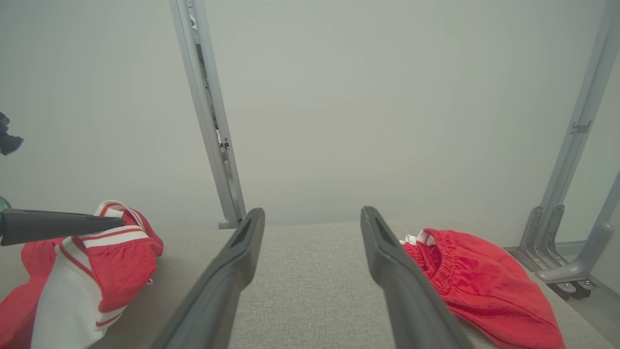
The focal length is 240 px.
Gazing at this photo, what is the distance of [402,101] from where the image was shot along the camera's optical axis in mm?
630

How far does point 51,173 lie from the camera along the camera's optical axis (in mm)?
706

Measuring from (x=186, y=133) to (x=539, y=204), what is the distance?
1.11m

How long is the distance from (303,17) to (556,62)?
655mm

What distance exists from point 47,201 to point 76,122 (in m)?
0.32

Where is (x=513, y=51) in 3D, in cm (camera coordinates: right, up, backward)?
(51.1, 35.8, -57.3)

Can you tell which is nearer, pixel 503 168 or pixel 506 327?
pixel 506 327

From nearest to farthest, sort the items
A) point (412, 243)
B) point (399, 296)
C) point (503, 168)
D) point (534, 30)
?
point (399, 296)
point (412, 243)
point (534, 30)
point (503, 168)

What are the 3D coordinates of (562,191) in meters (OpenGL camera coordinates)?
(0.792, 0.008, -0.713)

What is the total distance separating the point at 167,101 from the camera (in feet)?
2.06

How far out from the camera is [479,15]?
54.5 centimetres

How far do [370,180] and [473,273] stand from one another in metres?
0.47

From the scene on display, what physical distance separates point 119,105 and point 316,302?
72.3 cm

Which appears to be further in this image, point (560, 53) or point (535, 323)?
point (560, 53)

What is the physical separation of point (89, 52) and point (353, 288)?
82.4 cm

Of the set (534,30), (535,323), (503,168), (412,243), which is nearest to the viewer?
(535,323)

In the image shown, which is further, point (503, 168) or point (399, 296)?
point (503, 168)

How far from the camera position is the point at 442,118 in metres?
0.65

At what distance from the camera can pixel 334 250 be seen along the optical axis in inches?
15.58

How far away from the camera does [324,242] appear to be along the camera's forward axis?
1.398ft

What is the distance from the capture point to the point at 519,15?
1.772ft

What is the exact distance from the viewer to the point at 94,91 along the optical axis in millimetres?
614

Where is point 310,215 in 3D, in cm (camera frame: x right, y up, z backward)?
(0.1, -7.1, -78.0)
